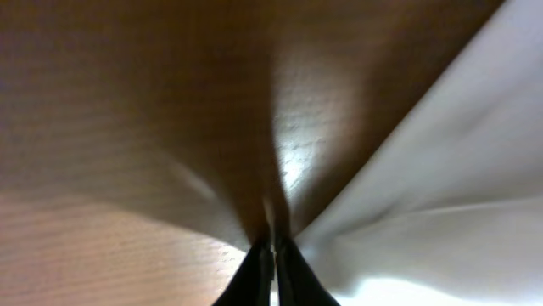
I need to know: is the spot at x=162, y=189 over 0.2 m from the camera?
No.

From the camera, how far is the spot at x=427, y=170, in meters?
0.081 m.

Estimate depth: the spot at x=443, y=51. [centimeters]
6.6 cm.

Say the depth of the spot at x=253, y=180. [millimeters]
78 mm.

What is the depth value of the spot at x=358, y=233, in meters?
0.093 m.

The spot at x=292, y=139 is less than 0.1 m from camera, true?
Yes.

